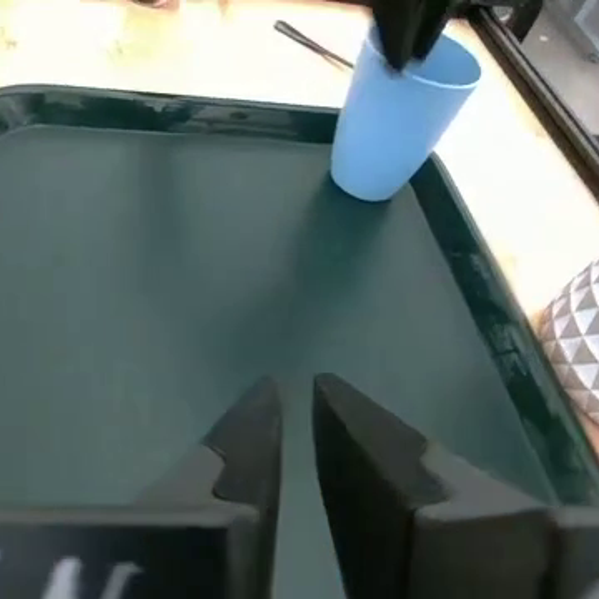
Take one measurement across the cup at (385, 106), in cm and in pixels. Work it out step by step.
True span ≈ 6.4 cm
Opposite edges: (351, 83), (436, 140)
Span in pixels = √((436 − 351)² + (140 − 83)²) = 102 px
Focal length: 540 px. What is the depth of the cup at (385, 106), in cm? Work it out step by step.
Distance from the camera = focal length × true span / span in pixels = 540 × 6.4 / 102 = 33.9 cm
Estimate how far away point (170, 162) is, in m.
0.370
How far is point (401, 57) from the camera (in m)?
0.292
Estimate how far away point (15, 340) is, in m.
0.268
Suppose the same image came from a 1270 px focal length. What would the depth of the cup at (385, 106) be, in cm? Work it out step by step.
Distance from the camera = focal length × true span / span in pixels = 1270 × 6.4 / 102 = 79.7 cm
